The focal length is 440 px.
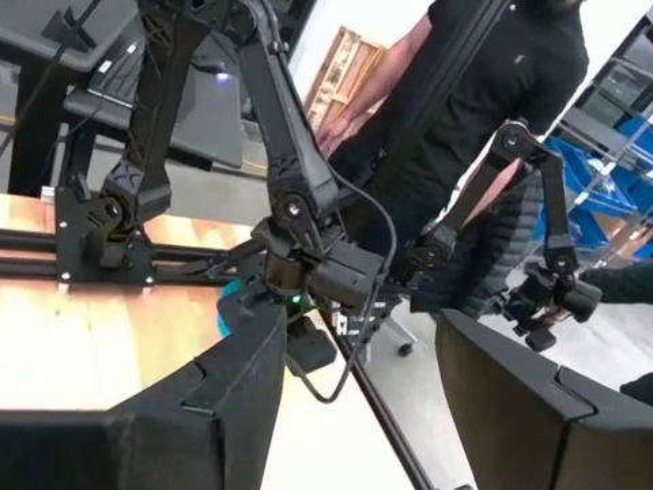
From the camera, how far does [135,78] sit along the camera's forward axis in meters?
0.974

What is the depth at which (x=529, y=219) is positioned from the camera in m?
1.449

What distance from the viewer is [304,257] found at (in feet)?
1.643

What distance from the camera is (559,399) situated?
0.063 metres

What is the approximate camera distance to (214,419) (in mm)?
57

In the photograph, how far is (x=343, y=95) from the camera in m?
3.367

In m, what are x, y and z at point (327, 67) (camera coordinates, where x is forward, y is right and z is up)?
(3.267, 0.004, 1.314)

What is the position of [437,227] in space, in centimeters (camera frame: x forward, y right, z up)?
(88.6, 22.2, 3.4)

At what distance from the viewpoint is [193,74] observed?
46.96 inches

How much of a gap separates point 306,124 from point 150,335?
344 millimetres

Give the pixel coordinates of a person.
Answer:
[468,102]

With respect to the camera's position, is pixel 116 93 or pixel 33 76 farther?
pixel 116 93

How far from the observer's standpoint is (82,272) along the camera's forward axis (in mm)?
571

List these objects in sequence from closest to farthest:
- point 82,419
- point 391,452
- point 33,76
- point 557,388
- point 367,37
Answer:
point 82,419, point 557,388, point 391,452, point 33,76, point 367,37

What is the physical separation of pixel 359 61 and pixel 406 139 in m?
2.796

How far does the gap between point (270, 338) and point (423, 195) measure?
77.3 cm

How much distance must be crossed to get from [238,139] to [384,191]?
0.440 metres

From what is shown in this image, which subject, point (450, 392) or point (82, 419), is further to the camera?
point (450, 392)
